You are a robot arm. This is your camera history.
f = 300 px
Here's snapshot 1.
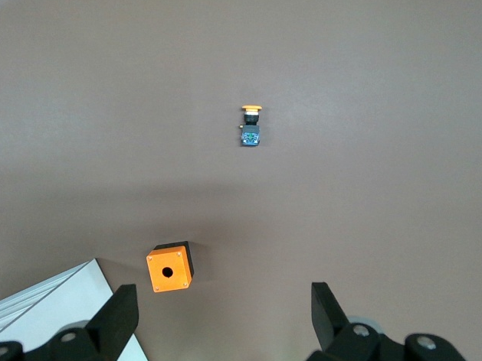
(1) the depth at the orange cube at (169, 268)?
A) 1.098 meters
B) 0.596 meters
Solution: B) 0.596 meters
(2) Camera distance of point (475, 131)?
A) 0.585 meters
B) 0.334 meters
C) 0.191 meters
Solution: A) 0.585 meters
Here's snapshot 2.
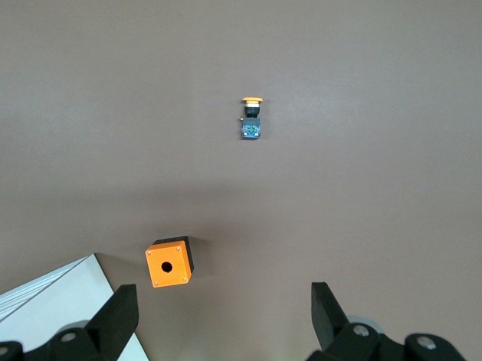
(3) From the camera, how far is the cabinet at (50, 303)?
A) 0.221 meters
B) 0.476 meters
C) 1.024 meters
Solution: B) 0.476 meters
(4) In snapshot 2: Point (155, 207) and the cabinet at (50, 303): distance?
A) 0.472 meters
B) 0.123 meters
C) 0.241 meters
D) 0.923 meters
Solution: C) 0.241 meters
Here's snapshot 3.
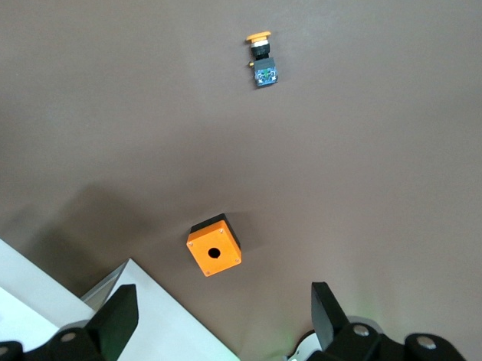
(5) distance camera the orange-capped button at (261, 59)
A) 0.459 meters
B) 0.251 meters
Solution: A) 0.459 meters
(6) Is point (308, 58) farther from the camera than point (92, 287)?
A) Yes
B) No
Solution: B) No
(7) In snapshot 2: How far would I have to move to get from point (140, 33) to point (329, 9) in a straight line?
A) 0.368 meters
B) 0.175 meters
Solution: A) 0.368 meters
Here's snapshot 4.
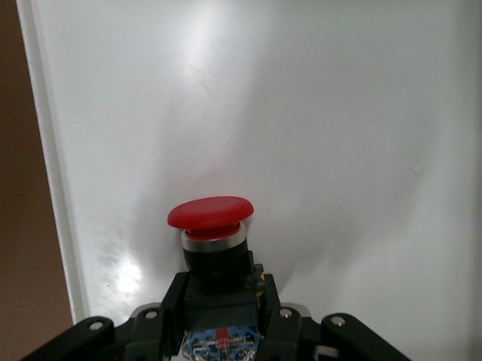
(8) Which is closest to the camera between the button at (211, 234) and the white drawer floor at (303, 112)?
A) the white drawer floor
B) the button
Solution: B) the button
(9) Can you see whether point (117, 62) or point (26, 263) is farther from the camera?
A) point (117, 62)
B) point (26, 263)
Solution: B) point (26, 263)
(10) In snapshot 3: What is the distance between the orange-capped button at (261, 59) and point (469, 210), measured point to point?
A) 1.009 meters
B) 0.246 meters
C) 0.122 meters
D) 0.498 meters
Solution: D) 0.498 meters
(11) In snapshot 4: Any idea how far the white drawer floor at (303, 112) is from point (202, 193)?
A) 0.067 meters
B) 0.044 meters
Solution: A) 0.067 meters
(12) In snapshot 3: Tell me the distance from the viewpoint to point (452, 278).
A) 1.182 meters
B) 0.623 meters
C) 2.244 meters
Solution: B) 0.623 meters
